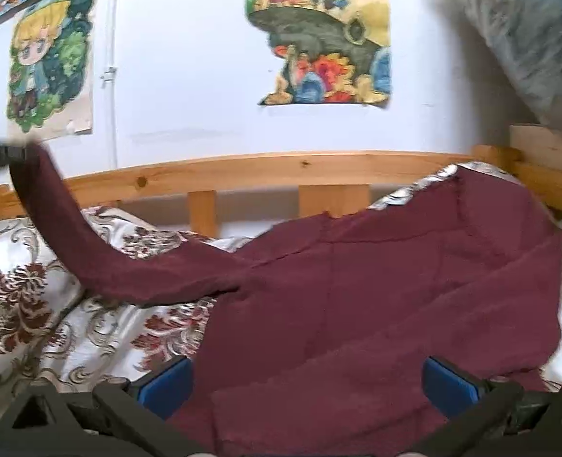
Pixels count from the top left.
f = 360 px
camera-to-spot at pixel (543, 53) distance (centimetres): 31.1
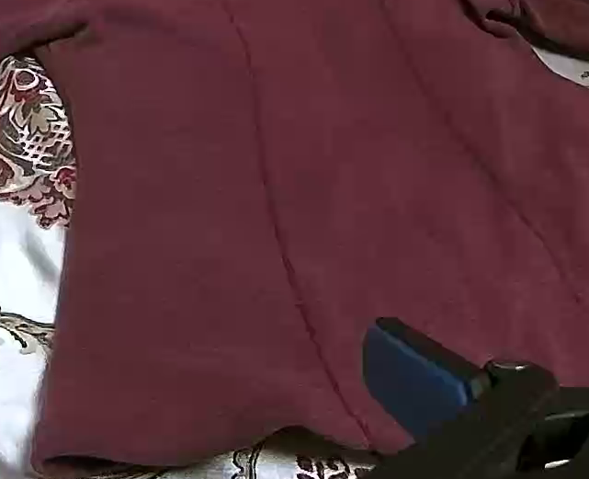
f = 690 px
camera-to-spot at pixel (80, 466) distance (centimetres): 23.5
